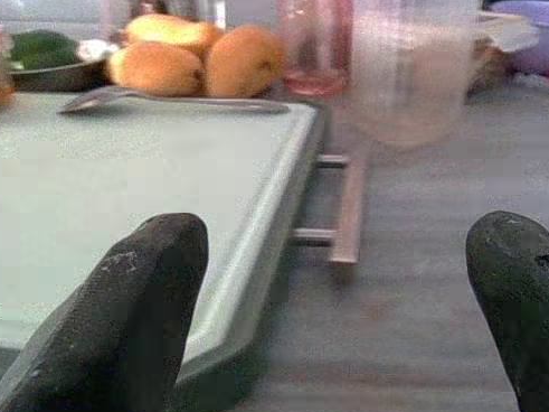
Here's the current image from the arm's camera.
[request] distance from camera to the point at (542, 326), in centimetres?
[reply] Roughly 6.6 cm
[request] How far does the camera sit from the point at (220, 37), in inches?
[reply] Roughly 17.8 in
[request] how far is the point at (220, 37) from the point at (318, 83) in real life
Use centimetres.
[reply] Roughly 10.5 cm
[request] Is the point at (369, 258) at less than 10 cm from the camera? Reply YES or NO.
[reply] NO
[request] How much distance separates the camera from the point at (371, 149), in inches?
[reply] Roughly 13.1 in
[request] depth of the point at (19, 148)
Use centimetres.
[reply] Roughly 31.2 cm
